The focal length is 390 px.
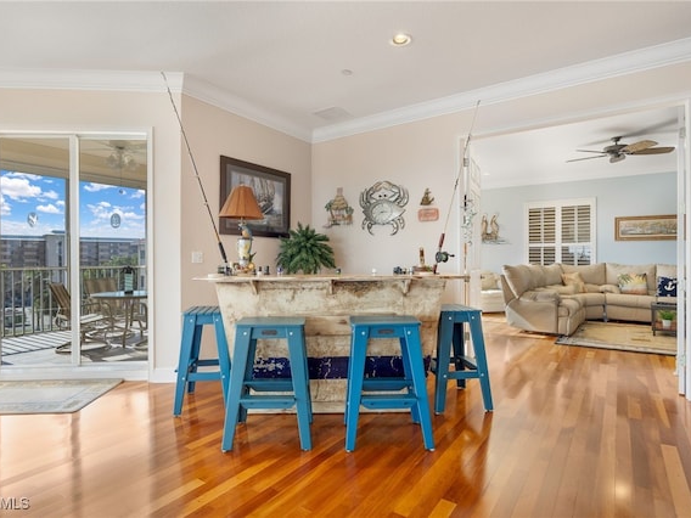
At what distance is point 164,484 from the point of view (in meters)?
1.79

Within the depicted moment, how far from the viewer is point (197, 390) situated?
3.11 m

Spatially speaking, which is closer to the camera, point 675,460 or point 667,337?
point 675,460

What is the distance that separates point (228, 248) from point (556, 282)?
5.75 meters

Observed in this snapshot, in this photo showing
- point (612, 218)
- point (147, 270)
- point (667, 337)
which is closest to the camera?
point (147, 270)

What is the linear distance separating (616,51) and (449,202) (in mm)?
1723

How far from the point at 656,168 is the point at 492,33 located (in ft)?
20.0

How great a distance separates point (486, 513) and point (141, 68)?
3843 mm

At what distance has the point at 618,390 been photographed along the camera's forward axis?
318 centimetres

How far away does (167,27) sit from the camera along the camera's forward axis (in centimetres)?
261

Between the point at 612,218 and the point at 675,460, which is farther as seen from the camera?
the point at 612,218

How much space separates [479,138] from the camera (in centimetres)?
381

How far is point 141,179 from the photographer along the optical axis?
138 inches

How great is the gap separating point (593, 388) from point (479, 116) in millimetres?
2609

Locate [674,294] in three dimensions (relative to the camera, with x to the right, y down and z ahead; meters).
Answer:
(4.96, 0.54, 5.98)

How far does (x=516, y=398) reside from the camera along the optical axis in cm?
300

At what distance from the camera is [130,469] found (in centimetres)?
191

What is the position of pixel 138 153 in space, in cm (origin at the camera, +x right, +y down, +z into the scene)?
(-192, -97, 350)

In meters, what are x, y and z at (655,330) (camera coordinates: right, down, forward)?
(4.18, 0.96, 5.35)

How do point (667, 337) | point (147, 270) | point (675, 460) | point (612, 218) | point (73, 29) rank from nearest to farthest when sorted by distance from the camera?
1. point (675, 460)
2. point (73, 29)
3. point (147, 270)
4. point (667, 337)
5. point (612, 218)

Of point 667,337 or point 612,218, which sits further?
point 612,218

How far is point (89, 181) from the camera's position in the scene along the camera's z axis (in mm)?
3457

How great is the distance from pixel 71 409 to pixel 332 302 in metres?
2.03
